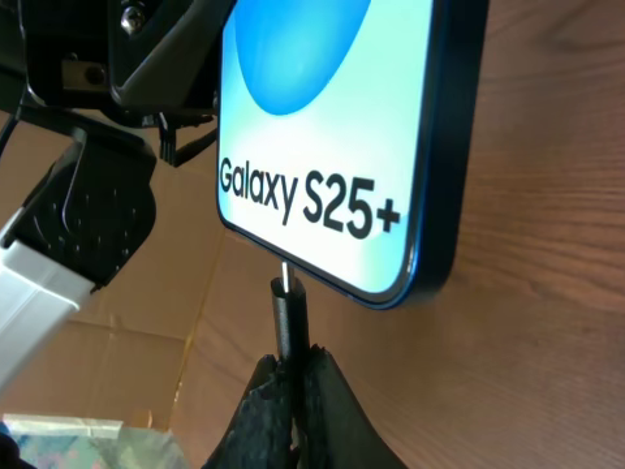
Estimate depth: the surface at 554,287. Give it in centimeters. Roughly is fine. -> Approximately 34 cm
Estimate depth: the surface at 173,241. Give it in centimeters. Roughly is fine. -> Approximately 95 cm
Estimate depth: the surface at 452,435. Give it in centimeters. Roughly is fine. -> Approximately 37 cm
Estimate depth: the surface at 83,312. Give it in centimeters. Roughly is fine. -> Approximately 87 cm
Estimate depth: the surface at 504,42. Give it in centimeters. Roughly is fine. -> Approximately 45 cm
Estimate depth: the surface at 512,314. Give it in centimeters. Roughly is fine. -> Approximately 36 cm
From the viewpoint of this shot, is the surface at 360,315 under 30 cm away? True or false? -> False
